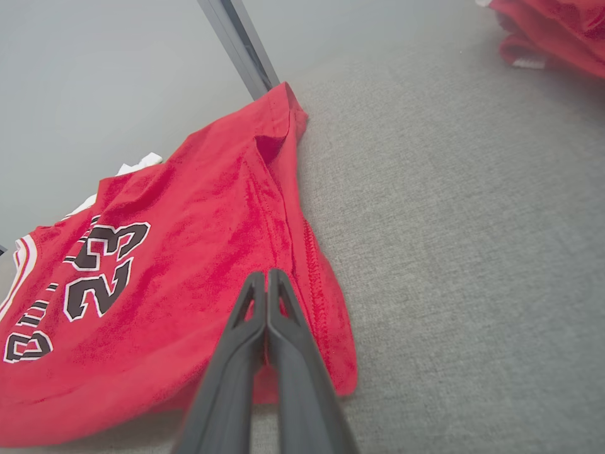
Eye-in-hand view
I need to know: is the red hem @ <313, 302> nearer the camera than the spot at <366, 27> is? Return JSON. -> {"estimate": true}
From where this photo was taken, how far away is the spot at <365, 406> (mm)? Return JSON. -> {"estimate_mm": 127}
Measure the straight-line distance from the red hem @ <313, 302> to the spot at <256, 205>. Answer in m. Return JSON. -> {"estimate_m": 0.086}
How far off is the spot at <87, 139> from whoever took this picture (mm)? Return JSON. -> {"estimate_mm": 720}
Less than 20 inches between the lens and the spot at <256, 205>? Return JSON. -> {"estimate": true}
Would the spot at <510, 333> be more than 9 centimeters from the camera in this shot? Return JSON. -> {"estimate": true}
